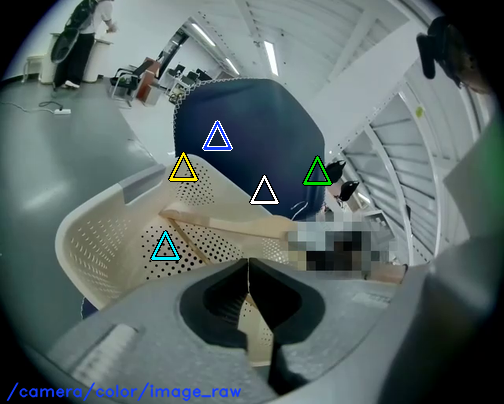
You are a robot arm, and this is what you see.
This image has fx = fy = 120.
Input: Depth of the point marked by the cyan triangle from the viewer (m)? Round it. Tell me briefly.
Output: 0.20m.
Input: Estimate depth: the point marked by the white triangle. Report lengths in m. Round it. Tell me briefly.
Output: Close to 0.32m.
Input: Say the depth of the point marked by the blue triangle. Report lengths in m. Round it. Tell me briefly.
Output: That's 0.24m.
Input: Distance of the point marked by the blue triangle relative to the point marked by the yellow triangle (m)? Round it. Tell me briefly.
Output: That's roughly 0.10m.
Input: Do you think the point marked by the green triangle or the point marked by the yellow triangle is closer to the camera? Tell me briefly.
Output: The point marked by the yellow triangle, it seems.
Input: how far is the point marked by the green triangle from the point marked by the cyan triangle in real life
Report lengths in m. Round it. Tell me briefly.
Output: It comes to 0.43m.
